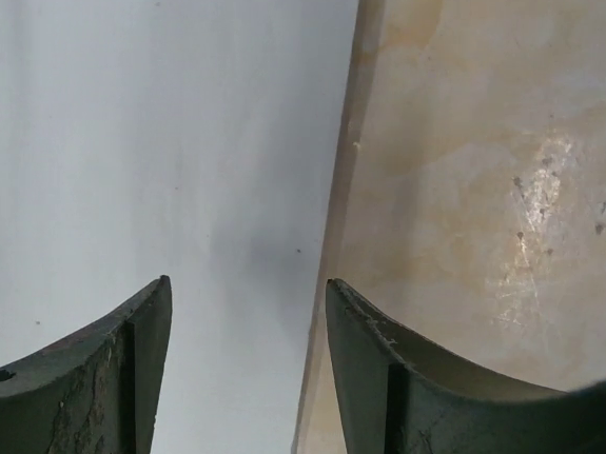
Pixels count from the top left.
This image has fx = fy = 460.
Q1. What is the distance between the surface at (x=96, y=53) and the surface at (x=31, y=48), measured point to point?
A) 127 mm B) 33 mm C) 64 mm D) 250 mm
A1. B

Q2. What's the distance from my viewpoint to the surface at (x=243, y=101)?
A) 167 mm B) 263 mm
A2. A

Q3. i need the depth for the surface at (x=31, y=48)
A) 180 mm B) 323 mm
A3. A

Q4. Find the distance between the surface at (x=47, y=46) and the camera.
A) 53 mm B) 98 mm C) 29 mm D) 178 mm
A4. D

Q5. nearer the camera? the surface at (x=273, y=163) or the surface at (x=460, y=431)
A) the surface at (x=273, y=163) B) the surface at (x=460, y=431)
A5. B

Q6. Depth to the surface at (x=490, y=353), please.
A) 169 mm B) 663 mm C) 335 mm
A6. A

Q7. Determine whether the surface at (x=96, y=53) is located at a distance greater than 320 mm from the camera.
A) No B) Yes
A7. A

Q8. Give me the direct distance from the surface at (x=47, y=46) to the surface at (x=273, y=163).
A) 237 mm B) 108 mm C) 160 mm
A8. B

